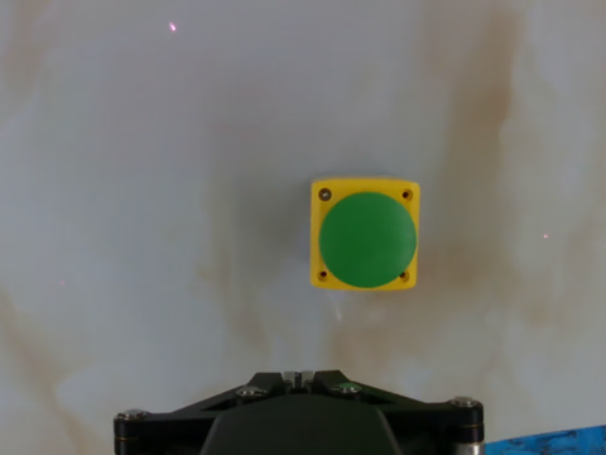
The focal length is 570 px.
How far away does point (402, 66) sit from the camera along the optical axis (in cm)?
40.6

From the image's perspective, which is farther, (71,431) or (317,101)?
(71,431)

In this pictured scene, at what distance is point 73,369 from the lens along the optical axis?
0.437 metres

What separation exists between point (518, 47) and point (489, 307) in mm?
192

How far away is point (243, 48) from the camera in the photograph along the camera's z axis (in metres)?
0.401

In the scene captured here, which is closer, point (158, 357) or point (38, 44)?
point (38, 44)

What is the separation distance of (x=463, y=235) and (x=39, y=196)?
31.3 cm

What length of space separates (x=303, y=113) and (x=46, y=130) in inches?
7.20

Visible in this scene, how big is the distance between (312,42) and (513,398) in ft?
1.030

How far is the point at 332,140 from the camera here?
41.4 centimetres

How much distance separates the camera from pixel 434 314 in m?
0.438

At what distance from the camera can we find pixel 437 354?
44.5 centimetres

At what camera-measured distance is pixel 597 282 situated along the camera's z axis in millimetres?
437

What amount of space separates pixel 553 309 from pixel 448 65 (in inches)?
7.94

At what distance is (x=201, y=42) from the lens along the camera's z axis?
0.400m

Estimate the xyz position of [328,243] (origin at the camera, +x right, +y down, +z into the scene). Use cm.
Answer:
(1.6, 1.0, 34.8)

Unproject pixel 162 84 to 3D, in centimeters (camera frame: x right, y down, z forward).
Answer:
(-9.9, -10.1, 40.4)

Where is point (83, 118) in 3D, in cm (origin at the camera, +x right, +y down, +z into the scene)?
(-15.5, -7.7, 40.6)

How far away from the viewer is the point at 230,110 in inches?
16.06

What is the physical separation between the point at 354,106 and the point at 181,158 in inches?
5.12

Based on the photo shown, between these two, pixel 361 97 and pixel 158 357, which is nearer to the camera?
pixel 361 97
